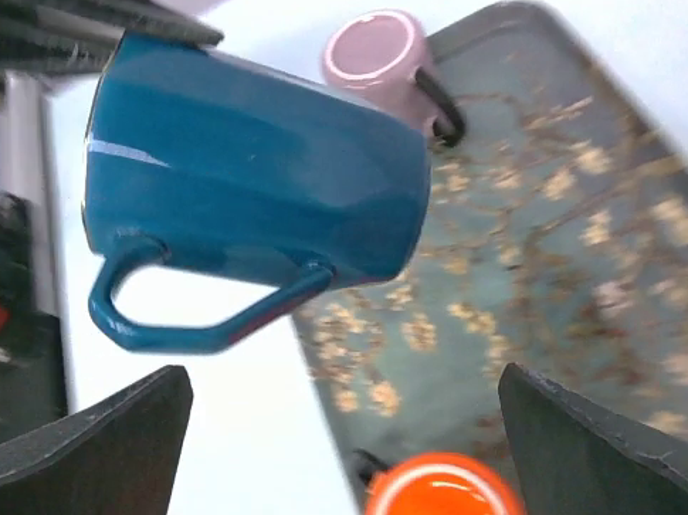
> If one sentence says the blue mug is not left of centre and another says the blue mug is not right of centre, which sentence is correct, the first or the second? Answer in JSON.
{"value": "the second"}
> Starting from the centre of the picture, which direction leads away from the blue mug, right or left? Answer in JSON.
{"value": "right"}
